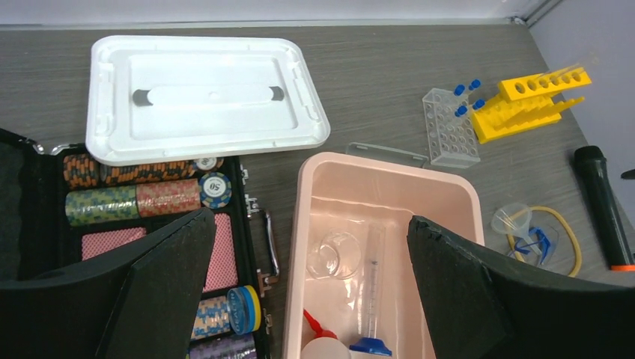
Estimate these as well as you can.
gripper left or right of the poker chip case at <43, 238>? Right
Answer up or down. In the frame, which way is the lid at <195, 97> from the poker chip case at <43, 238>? Up
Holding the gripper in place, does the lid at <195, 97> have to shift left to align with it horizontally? No
